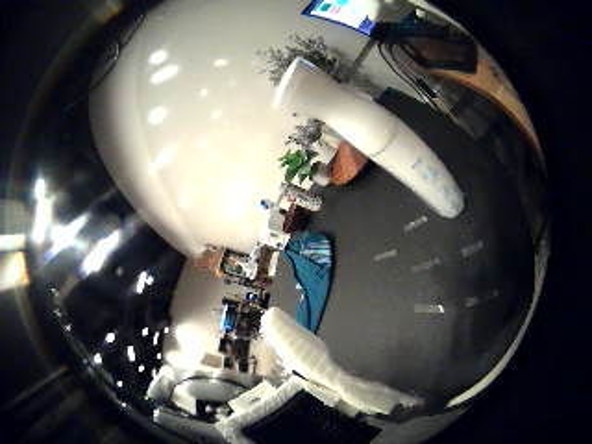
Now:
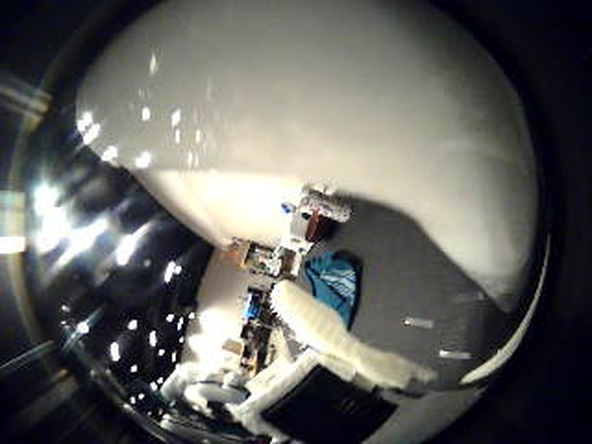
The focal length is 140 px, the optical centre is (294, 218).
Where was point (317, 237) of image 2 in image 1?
[292, 229]
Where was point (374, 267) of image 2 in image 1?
[344, 233]
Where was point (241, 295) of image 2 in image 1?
[216, 307]
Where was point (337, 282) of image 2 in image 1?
[315, 253]
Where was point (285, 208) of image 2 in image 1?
[264, 204]
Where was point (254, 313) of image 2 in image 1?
[231, 325]
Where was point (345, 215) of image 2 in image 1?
[317, 204]
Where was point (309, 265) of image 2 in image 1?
[289, 247]
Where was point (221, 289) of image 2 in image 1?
[194, 303]
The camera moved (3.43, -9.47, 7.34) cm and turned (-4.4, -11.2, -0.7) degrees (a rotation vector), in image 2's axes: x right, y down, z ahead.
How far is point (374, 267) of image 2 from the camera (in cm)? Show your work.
In image 1: (344, 233)
Lens distortion: too large to triangulate
Estimated depth: about 28.2 cm
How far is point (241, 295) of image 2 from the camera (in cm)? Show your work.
In image 1: (216, 307)
Lens distortion: too large to triangulate
Estimated depth: about 499.8 cm
